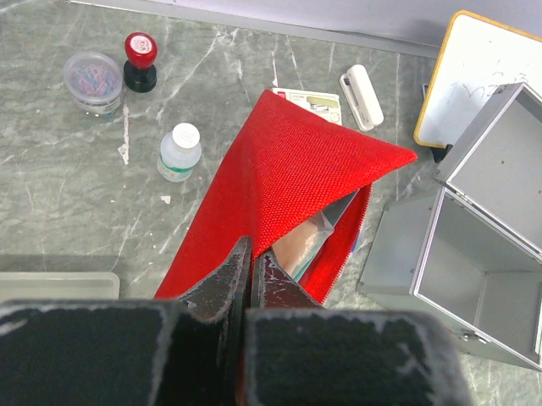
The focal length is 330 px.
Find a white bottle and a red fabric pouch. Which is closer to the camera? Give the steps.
White bottle: pixel (179, 145), depth ≈ 34.4 cm
Red fabric pouch: pixel (292, 162), depth ≈ 14.8 cm
Comparison: 14.8 < 34.4
Closer: red fabric pouch
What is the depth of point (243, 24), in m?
0.523
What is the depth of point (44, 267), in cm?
36.3
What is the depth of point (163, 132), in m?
0.441
